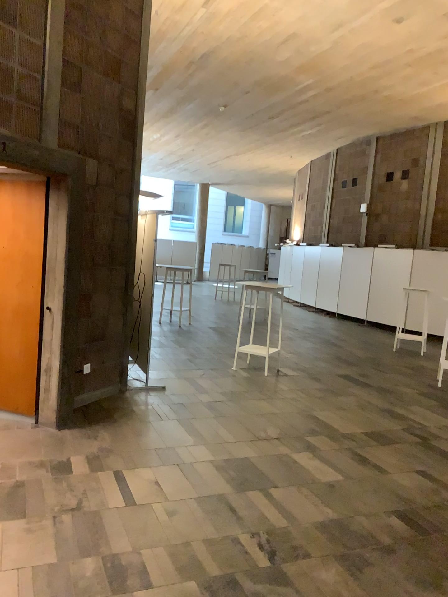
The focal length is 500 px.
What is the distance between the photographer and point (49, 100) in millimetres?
4043

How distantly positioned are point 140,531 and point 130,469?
0.78 m

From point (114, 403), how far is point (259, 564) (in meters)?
2.68

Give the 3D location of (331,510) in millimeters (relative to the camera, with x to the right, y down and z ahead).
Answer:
(674, 1363, 3107)

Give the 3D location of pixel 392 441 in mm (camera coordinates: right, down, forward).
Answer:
(1496, 1319, 4418)

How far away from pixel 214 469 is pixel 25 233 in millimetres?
2453

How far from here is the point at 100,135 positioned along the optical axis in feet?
15.4

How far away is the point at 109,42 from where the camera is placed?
4609mm

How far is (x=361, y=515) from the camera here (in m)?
3.08

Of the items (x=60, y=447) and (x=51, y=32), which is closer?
(x=60, y=447)

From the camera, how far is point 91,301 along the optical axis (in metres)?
4.79

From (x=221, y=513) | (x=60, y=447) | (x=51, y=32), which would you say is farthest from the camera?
(x=51, y=32)

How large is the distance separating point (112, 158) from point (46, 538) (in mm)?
3455

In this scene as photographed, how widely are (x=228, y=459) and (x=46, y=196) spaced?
2550mm

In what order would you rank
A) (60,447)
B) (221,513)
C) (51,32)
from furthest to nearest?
(51,32), (60,447), (221,513)

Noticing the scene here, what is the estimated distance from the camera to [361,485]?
3.50 m

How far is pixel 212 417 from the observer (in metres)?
4.64

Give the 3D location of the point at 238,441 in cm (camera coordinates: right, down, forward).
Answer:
(12, 123, 413)

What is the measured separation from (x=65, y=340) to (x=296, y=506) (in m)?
2.26

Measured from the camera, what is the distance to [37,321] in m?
4.19

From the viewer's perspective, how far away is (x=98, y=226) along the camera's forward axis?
477cm
